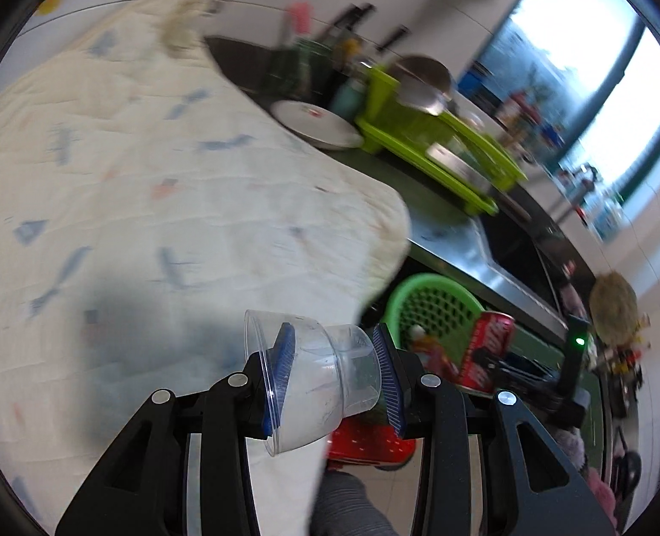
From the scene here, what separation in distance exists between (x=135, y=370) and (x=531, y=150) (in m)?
1.130

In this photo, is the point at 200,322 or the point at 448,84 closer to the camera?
the point at 200,322

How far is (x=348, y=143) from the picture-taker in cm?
47.3

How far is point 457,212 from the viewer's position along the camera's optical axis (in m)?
0.558

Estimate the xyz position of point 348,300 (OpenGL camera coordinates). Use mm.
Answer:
(19, -34, -274)

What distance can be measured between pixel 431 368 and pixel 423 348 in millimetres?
53

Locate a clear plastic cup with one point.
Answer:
[307,381]

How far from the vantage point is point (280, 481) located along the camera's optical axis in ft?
0.478

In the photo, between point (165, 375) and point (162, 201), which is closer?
point (165, 375)

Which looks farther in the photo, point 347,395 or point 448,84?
point 448,84

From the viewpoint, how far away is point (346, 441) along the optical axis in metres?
0.442

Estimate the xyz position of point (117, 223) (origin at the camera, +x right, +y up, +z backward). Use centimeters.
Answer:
(-21.8, 4.4, -20.2)

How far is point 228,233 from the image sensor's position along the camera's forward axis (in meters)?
0.256

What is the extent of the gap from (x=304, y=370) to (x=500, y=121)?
0.965m

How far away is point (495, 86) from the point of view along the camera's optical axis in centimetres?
59.5

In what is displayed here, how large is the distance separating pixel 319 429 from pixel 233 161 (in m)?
0.331

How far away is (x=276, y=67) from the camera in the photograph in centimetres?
49.8

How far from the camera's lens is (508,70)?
1.756ft
